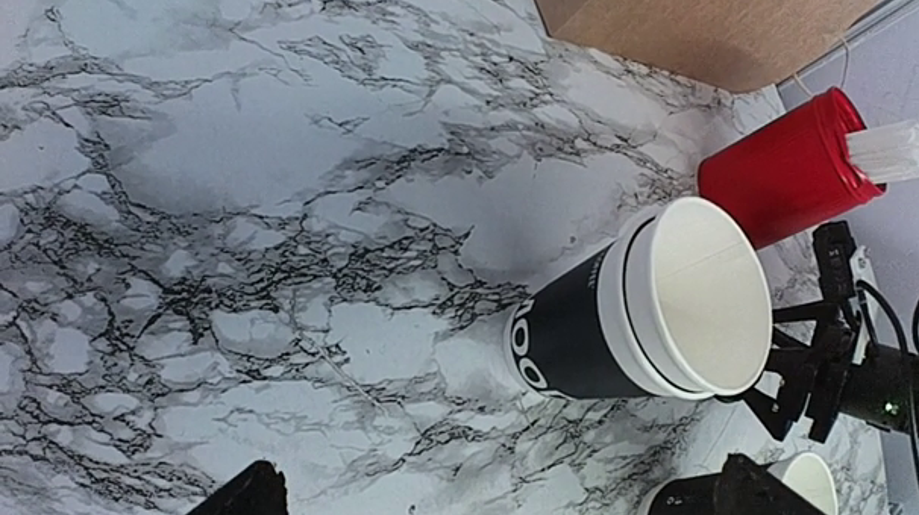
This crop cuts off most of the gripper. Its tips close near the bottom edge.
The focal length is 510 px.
How far away is the red cup from the hand's fingertips, in cm? Round it.
39
